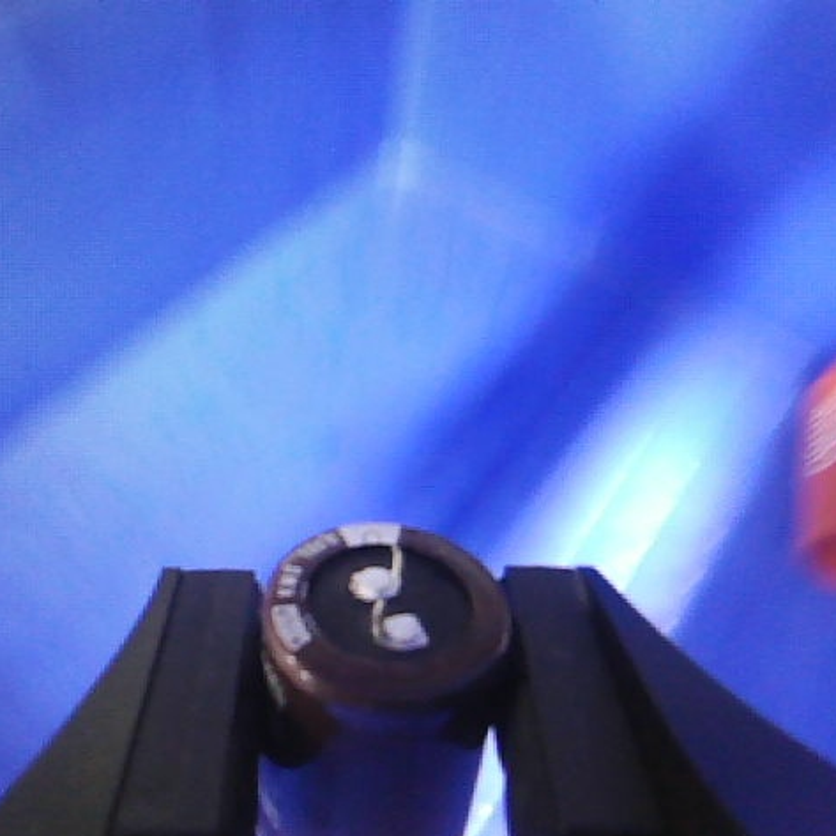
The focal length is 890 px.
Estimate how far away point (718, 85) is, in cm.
34.1
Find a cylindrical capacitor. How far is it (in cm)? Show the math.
Position in the image: (387, 626)
Opposite edges: (269, 684), (494, 689)
Span in pixels = sqrt((494 - 269)^2 + (689 - 684)^2) = 225 px
True span ≈ 2.3 cm
Depth = focal length * true span / span in pixels = 890 * 2.3 / 225 = 9.1 cm
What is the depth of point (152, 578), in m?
0.291
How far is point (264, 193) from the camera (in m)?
0.363
